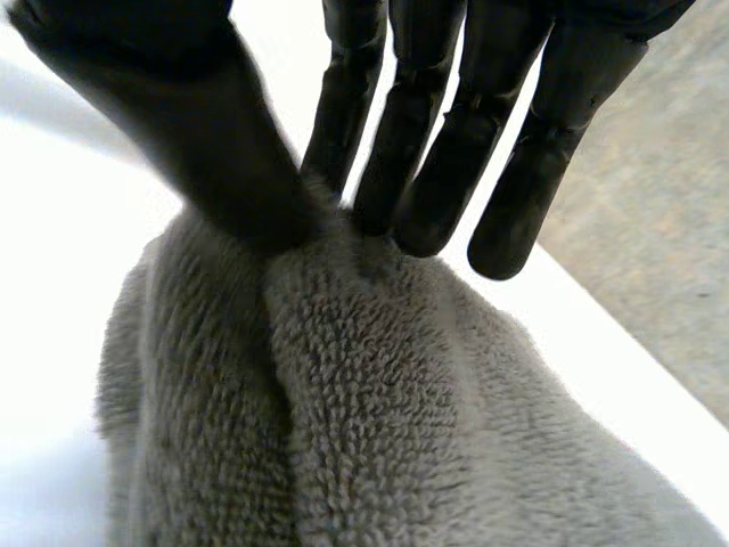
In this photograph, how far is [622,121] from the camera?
71.6cm

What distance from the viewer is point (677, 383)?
1.846 ft

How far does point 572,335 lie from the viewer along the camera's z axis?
1.670 feet

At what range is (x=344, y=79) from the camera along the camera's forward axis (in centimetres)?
13.3

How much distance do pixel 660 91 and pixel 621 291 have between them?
0.313m

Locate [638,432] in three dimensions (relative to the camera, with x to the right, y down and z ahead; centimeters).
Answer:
(24.8, 14.5, 39.6)

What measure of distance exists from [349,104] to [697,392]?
2.058ft

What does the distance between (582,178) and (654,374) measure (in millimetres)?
350

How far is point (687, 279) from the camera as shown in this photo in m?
0.591

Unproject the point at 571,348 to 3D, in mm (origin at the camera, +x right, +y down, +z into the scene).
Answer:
(224, 83, 474)

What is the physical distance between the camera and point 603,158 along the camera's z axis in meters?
0.730

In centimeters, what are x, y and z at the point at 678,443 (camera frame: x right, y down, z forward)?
(29.9, 16.4, 41.8)

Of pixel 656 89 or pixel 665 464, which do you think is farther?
pixel 656 89

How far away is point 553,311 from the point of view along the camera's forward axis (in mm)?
541

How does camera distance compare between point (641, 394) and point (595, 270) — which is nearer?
point (641, 394)

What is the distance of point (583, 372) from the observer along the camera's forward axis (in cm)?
44.1

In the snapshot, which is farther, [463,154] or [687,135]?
[687,135]

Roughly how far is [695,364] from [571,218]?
11.38 inches

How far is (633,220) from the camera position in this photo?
666 millimetres

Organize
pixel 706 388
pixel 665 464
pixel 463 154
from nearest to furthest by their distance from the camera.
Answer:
1. pixel 463 154
2. pixel 665 464
3. pixel 706 388

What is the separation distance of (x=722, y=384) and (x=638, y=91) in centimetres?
45.5

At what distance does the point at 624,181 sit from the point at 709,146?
0.112 metres

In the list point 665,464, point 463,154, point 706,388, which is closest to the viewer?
point 463,154
